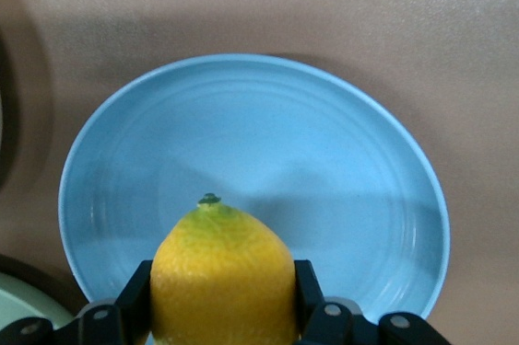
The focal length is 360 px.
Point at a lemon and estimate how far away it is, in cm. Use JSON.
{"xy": [222, 280], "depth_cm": 12.2}
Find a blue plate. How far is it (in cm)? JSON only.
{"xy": [271, 133], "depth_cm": 18.0}
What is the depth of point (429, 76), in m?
0.169
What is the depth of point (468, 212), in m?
0.188
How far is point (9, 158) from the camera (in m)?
0.219
